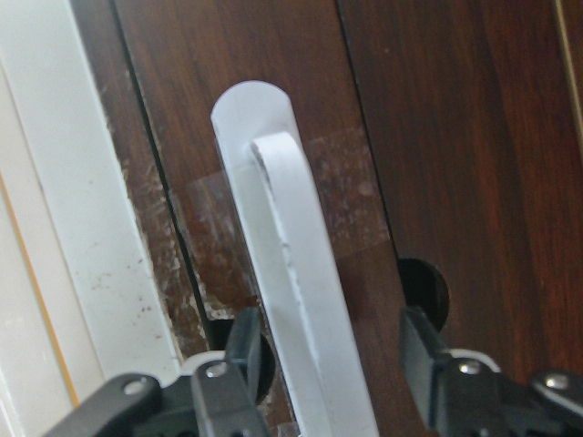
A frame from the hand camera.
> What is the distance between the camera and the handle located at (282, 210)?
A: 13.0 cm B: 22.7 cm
A
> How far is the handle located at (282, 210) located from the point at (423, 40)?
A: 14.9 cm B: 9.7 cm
B
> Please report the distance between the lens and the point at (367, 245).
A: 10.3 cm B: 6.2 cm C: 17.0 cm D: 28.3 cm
C
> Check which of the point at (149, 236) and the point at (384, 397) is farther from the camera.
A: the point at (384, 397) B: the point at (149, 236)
A
